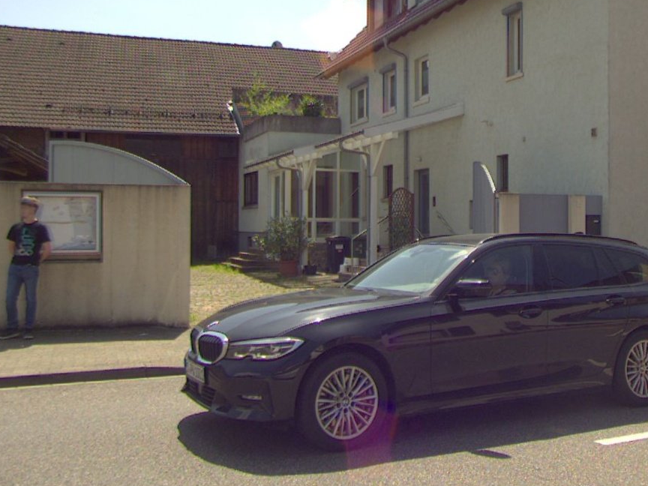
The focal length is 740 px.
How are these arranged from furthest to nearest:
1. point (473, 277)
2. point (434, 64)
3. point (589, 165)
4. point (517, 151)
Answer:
point (434, 64)
point (517, 151)
point (589, 165)
point (473, 277)

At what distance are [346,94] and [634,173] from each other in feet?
43.8

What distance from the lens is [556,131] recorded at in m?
14.3

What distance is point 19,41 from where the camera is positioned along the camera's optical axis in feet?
108

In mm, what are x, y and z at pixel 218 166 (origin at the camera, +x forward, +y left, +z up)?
(29530, 4108, 2929)

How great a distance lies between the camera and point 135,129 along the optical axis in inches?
1097

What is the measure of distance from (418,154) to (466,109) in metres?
2.78

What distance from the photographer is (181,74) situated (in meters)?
32.4

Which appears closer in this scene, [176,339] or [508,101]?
[176,339]

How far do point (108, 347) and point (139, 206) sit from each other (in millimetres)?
2318

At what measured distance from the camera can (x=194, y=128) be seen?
28608 millimetres

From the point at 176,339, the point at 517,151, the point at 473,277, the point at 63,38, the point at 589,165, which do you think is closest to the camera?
the point at 473,277

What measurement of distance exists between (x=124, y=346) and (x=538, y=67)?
1013 cm

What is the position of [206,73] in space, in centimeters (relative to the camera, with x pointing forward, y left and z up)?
(3273, 511, 714)

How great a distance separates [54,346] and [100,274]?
1.64 metres

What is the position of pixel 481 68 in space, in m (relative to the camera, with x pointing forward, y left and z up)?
(17.02, -3.71, 3.95)

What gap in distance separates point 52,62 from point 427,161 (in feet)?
62.1

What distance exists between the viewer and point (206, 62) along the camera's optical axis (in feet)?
111

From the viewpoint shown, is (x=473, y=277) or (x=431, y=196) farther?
(x=431, y=196)

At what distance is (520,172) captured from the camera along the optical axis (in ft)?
51.0

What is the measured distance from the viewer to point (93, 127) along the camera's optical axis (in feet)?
90.0

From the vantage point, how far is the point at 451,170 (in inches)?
726

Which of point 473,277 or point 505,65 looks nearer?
point 473,277
